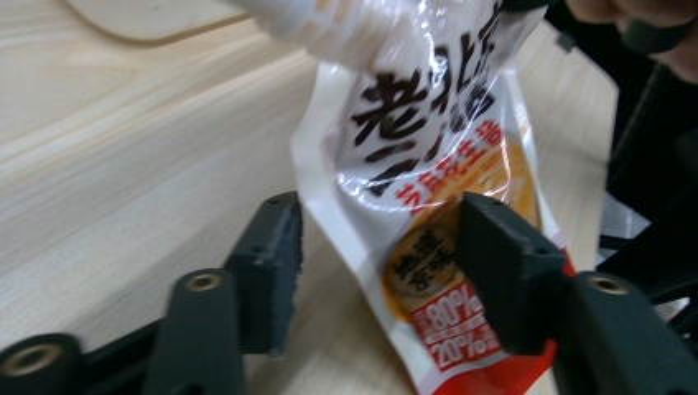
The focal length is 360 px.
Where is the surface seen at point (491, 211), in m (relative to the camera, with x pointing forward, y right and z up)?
(0.086, 0.034, -0.003)

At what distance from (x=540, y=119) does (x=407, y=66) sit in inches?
9.86

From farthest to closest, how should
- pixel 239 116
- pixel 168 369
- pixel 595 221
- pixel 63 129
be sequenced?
pixel 595 221 → pixel 239 116 → pixel 63 129 → pixel 168 369

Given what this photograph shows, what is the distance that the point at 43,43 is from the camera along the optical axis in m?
0.135

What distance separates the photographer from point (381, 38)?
0.258 feet

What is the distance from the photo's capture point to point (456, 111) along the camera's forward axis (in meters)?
0.104

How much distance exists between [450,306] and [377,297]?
0.022m

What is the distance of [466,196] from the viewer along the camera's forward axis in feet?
0.304

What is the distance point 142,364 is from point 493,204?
0.082m

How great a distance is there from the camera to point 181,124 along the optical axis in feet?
0.471

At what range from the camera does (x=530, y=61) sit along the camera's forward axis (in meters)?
0.345

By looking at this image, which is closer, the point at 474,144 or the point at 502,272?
the point at 502,272

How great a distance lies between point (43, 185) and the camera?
11.1cm

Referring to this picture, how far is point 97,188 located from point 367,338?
0.107 m

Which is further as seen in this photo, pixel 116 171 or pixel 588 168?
pixel 588 168

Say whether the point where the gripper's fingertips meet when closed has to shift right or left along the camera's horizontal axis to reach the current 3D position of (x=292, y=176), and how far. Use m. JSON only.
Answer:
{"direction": "left", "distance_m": 0.034}

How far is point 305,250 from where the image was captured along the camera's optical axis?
0.140 m

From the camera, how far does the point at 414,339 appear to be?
120 mm

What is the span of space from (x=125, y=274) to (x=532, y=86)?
33.4 centimetres

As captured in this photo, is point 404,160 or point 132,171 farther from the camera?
point 132,171

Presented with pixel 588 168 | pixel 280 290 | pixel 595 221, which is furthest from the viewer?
pixel 588 168

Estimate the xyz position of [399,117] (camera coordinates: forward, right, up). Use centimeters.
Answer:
(9.3, 1.3, 2.1)

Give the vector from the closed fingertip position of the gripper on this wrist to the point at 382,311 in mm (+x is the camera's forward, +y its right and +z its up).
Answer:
(2, 1, -29)

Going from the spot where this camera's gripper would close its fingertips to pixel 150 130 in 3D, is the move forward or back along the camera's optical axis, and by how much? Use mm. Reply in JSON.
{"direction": "forward", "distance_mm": 23}

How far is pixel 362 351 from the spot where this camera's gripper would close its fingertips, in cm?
5.1

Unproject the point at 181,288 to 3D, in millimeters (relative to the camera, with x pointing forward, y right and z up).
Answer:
(62, -29, -16)
